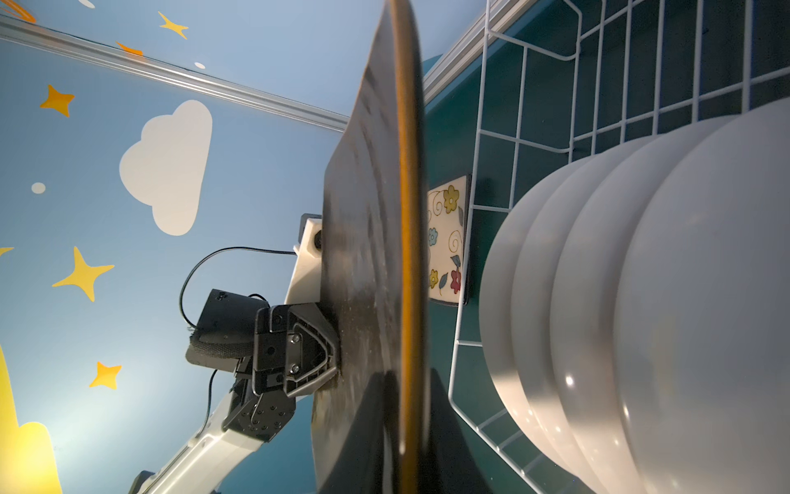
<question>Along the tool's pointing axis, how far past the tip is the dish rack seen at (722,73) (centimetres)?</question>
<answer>17.1 centimetres</answer>
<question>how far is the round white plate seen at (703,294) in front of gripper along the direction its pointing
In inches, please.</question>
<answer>0.5 inches</answer>
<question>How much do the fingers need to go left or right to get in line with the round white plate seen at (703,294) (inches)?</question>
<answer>right: 4.2 inches</answer>
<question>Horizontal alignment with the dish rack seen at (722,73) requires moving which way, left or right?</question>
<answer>right</answer>
